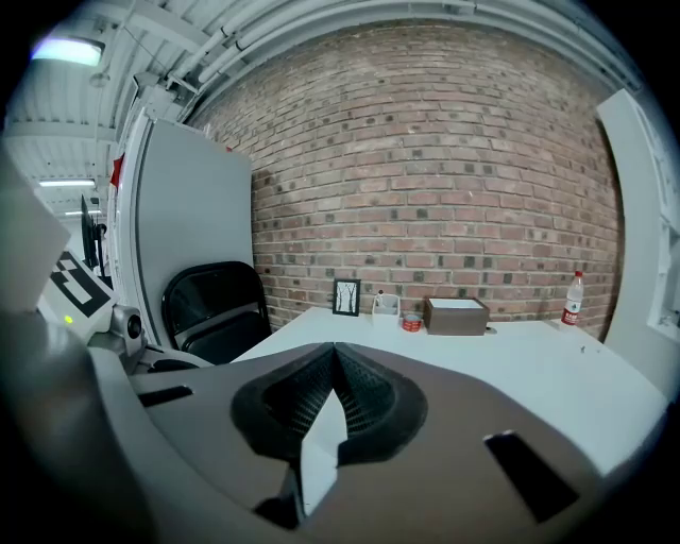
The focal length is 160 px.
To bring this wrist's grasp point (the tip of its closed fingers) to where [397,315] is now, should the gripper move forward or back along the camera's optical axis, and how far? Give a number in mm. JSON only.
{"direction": "forward", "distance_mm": 392}

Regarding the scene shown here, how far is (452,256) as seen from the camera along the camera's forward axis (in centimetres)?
50.9

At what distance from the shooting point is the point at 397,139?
50.5 cm

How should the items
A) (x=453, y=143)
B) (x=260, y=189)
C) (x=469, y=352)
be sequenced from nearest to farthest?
1. (x=469, y=352)
2. (x=453, y=143)
3. (x=260, y=189)

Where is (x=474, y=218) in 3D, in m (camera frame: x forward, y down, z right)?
(0.459, -0.176, 0.487)

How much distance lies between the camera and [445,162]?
0.460 meters

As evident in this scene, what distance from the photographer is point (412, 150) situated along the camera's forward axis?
0.495 meters

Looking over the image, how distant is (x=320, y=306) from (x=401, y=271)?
0.391 meters

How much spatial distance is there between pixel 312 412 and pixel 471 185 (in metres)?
0.726

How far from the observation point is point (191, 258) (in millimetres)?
451

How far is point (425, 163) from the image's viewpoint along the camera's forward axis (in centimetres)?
48.8

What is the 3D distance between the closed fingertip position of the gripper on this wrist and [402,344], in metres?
0.414

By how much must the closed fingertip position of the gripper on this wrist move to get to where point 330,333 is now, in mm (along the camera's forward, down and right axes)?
(411, 168, -18)

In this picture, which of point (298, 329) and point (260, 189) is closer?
point (298, 329)

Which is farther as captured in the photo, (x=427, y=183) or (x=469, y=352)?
(x=427, y=183)

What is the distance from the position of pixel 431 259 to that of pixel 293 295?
0.636 m

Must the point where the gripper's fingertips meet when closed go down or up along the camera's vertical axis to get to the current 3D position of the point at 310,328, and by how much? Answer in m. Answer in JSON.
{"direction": "down", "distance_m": 0.165}

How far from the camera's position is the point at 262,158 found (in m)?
0.731

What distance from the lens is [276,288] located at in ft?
2.654

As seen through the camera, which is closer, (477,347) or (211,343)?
(477,347)

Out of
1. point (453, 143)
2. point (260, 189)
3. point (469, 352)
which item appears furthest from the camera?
point (260, 189)

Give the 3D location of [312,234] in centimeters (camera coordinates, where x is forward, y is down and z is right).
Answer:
(69.0, -14.7, -11.2)

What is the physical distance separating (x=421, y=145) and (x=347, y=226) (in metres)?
0.435

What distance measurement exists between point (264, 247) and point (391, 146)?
75.5cm

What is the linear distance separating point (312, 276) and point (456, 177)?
0.706 m

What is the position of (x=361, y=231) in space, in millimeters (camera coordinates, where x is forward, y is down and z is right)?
(615, -143, 92)

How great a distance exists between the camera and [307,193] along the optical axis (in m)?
0.670
